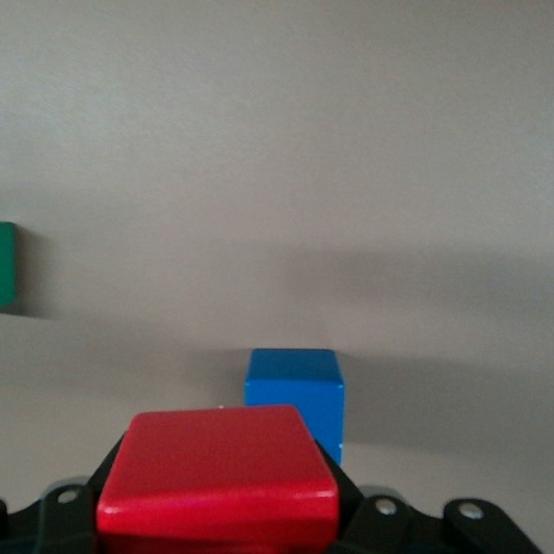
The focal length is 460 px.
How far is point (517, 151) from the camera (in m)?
0.243
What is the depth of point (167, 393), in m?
0.289
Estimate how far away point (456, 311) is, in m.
0.264
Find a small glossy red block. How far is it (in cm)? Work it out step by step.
Location: (222, 490)
Edges: (104, 489), (337, 489)
Size in the image = 337 − 104 = 233 px
True size ≈ 5.4 cm
Depth = focal length × true size / size in the image = 460 × 5.4 / 233 = 10.7 cm
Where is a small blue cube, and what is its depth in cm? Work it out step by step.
Location: (299, 376)
Edges: (245, 402), (343, 406)
Size in the image = √((343 − 245)² + (406 − 402)²) = 98 px
True size ≈ 4.8 cm
Depth = focal length × true size / size in the image = 460 × 4.8 / 98 = 22.5 cm
